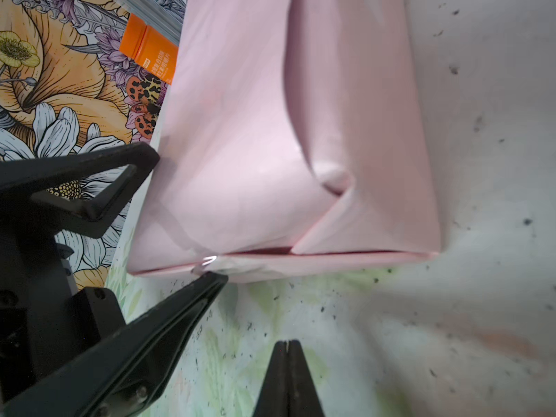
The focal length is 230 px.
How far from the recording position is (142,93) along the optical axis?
2.061 ft

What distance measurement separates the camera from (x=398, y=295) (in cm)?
9.7

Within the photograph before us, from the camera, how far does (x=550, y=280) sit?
0.221 feet

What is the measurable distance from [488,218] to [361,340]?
0.069 meters

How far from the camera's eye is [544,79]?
0.082 m

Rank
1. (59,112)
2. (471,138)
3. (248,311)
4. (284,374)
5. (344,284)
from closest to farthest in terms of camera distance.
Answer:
(284,374) < (471,138) < (344,284) < (248,311) < (59,112)

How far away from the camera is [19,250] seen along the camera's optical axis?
12.3cm

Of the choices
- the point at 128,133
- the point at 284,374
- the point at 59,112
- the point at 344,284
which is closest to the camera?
the point at 284,374

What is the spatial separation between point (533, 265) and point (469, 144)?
4.7 cm

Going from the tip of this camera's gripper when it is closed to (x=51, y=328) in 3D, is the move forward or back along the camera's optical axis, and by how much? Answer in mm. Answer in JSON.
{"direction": "forward", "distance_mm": 22}

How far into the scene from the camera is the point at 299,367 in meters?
0.074

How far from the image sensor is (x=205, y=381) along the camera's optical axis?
0.179 metres

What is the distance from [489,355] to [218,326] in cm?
16.9

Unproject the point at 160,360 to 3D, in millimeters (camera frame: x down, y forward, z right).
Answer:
(73, 118, -59)

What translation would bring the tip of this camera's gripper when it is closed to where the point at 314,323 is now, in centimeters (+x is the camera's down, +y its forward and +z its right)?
(0.3, 3.2, 1.7)

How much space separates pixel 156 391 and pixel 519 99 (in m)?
0.198

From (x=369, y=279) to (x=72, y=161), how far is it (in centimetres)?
15.9

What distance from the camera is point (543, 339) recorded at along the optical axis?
0.213 ft

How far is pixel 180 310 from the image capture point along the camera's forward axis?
0.095m

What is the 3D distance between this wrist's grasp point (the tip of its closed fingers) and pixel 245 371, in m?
0.079

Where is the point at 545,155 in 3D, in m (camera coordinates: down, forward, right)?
(-0.017, 0.076, 0.090)

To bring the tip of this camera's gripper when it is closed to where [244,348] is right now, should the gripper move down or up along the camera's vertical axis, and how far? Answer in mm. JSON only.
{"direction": "down", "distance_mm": 35}

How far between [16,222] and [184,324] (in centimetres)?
10.4

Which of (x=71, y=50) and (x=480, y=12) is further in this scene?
(x=71, y=50)

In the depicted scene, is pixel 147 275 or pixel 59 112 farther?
pixel 59 112

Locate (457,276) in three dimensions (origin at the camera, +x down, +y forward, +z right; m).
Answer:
(0.024, 0.084, 0.068)
